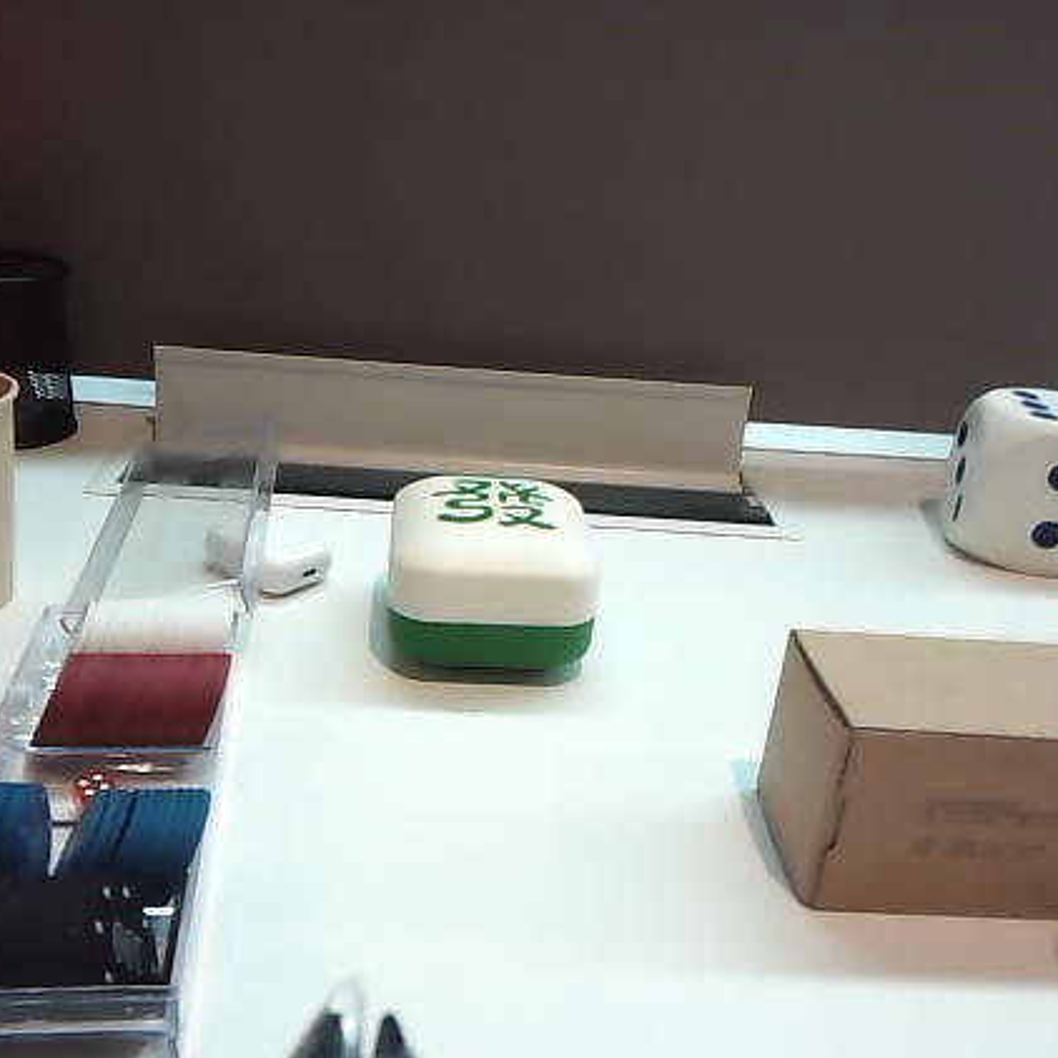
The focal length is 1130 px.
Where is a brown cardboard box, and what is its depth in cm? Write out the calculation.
Position in the image: (941, 775)
Endpoints: (1000, 913), (1011, 643)
Apparent size = sqrt((1011 - 1000)^2 + (913 - 643)^2) = 270 px
True size: about 8.8 cm
Depth = focal length * true size / apparent size = 1130 * 8.8 / 270 = 36.8 cm
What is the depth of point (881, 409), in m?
0.748
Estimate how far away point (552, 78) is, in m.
0.647
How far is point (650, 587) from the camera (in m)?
0.562
